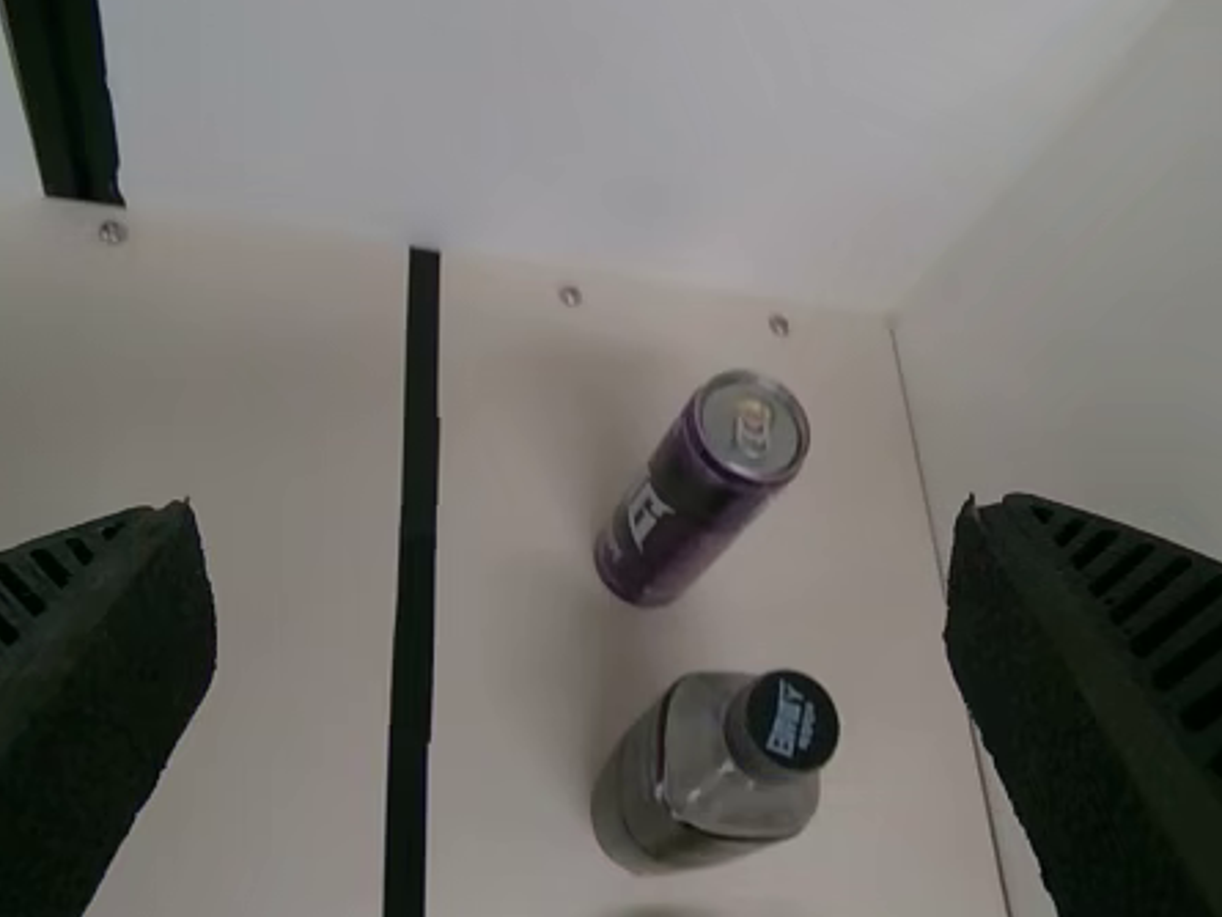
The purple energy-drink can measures 5.1 cm across.
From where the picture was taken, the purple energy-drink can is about 46.1 cm away.
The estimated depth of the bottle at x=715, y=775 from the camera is 40.8 cm.
